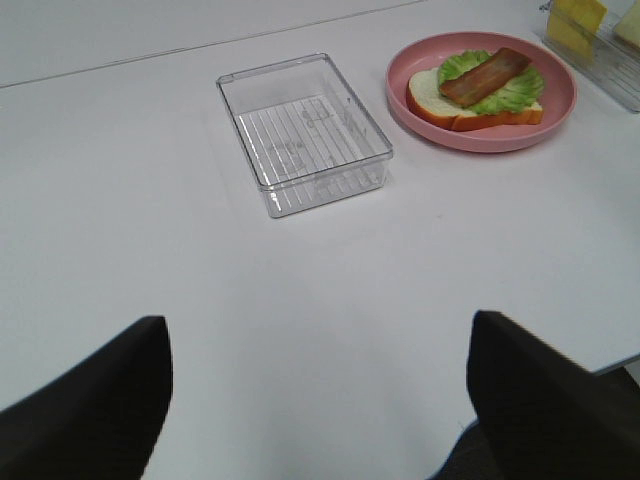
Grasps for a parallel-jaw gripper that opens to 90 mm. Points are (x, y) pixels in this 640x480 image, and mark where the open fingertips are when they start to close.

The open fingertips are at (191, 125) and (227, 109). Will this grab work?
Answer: No

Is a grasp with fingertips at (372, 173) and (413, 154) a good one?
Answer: No

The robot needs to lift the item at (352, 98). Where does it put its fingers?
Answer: [[325, 114], [369, 103]]

